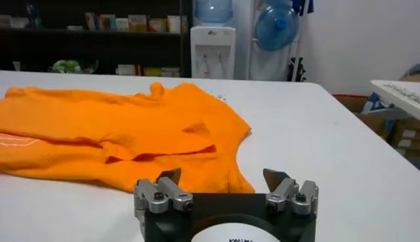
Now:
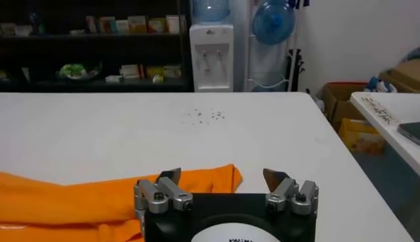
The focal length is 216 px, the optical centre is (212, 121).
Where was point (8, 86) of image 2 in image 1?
out of view
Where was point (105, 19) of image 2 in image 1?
[105, 16]
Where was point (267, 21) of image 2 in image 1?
[270, 23]
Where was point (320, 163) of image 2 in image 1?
[345, 146]
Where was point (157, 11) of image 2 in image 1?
[158, 9]
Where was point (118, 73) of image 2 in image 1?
[114, 72]
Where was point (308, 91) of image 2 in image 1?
hidden
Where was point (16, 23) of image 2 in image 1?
[12, 15]
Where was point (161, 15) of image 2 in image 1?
[163, 15]
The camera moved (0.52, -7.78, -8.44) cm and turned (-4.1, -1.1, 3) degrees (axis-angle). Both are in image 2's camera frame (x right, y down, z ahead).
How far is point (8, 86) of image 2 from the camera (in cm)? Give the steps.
Same point in image 1: out of view, so can't triangulate
Estimated depth: about 187.2 cm
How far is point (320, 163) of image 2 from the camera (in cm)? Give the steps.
Same point in image 1: (345, 146)
Lens distortion: small
With the camera's turn undone = (345, 146) rotated by (4.1, 1.1, -3) degrees = (351, 124)
Shift in y = 124 - 163 = -39 px
Pixels from centre = 124 - 121 = 3 px
Depth = (focal length * move down - pixels from centre * move ahead) / shift = (216 * (-7.78) - 3 * (-8.44)) / (-39) = (-1680.48 - (-25.32)) / (-39) = -1655.16 / (-39) = 42.4 cm
